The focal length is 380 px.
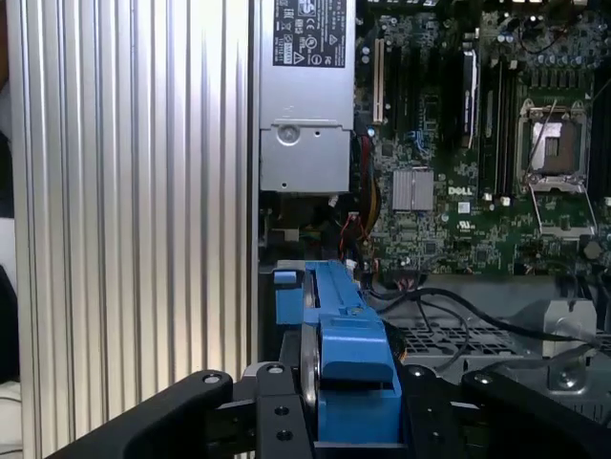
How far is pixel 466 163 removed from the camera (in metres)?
0.408

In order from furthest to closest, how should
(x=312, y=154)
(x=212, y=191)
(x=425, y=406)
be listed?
(x=212, y=191), (x=312, y=154), (x=425, y=406)

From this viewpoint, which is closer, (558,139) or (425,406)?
(425,406)

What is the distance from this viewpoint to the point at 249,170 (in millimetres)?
261

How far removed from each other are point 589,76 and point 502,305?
0.870 feet

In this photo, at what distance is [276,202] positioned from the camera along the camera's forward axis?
29.7 centimetres

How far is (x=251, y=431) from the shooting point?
0.342 feet

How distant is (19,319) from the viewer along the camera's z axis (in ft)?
1.400

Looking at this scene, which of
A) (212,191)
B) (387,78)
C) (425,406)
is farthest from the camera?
(212,191)

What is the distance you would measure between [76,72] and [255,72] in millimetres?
279

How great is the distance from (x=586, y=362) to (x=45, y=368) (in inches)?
22.14

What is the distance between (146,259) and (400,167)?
0.985 feet

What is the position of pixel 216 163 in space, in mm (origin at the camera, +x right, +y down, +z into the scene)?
(-101, -80, 423)

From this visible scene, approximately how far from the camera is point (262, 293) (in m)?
0.278

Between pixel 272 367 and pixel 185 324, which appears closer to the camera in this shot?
pixel 272 367

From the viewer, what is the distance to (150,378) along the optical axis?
1.431ft

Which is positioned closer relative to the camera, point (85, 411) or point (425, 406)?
point (425, 406)

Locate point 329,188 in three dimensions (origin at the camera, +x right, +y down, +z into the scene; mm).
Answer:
(17, -32, 266)

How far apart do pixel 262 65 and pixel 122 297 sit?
311 millimetres

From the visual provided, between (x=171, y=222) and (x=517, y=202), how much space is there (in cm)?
38.6

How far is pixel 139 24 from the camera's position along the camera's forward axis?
0.412 metres

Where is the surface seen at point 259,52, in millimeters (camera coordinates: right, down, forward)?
(-32, -124, 256)

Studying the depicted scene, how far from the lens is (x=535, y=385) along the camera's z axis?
340 mm
